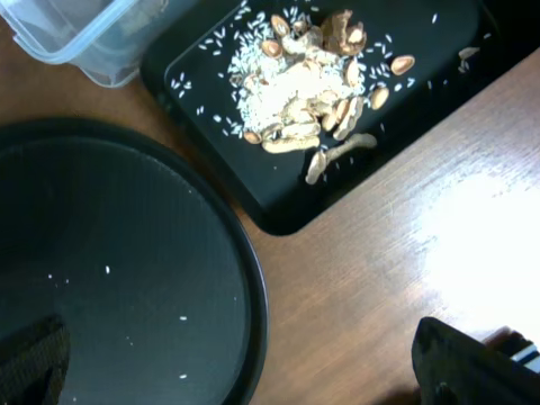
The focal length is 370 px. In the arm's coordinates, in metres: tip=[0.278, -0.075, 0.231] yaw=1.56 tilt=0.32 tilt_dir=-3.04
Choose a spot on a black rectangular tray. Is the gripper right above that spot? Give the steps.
Black rectangular tray: pixel (501, 26)
Spot straight below the gripper: (249, 215)
Error right in the picture ≈ 0.205 m
Error up in the picture ≈ 0.155 m
Picture right, in the arm's axes = (cos(yaw), sin(yaw)) = (cos(1.56), sin(1.56)) = (0.011, 1.000)
Picture up, in the arm's axes = (-sin(yaw), cos(yaw)) = (-1.000, 0.011)
Move = error right × picture right + error up × picture up = 0.205 × (0.011, 1.000) + 0.155 × (-1.000, 0.011) = (-0.153, 0.207) m
New position = tip + move = (0.278, -0.075) + (-0.153, 0.207) = (0.125, 0.132) m
Distance to move = √((-0.153)² + 0.207²) = 0.257 m
Lined up (within 0.02 m)? 0.257 ≥ 0.02, so no
